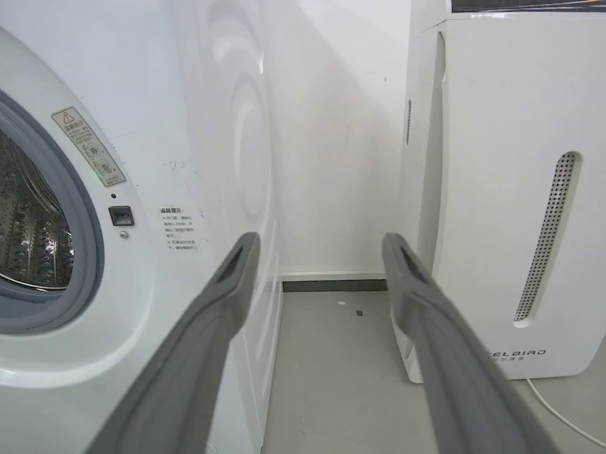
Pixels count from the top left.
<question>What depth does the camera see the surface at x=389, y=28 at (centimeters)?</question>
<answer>About 67.0 cm</answer>
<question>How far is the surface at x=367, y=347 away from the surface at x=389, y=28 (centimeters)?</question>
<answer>About 74.5 cm</answer>
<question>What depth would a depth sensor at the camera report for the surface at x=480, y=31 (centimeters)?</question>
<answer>About 36.4 cm</answer>
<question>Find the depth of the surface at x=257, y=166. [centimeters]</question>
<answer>About 59.2 cm</answer>
